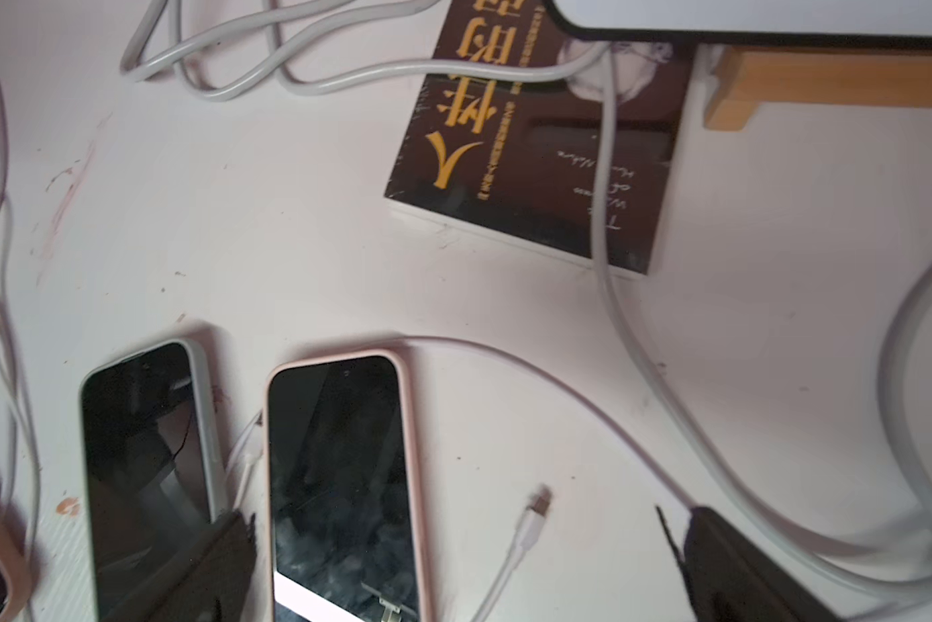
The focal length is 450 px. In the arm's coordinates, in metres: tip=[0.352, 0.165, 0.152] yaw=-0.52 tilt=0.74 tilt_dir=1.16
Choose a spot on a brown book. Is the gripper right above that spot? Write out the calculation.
Brown book: pixel (536, 164)
Where the gripper would land: (488, 466)
Gap right in the image ~ 0.029 m
Gap up in the image ~ 0.145 m
Image right, in the arm's axes = (cos(yaw), sin(yaw)) = (cos(-0.52), sin(-0.52)) = (0.868, -0.497)
Image up, in the arm's axes = (-sin(yaw), cos(yaw)) = (0.497, 0.868)
Move = gap right * image right + gap up * image up = 0.029 * (0.868, -0.497) + 0.145 * (0.497, 0.868) = (0.097, 0.111) m
New position = tip + move = (0.352, 0.165) + (0.097, 0.111) = (0.449, 0.276) m
Length of the move = sqrt(0.097**2 + 0.111**2) = 0.147 m
Lined up (within 0.02 m)? 0.147 >= 0.02, so no
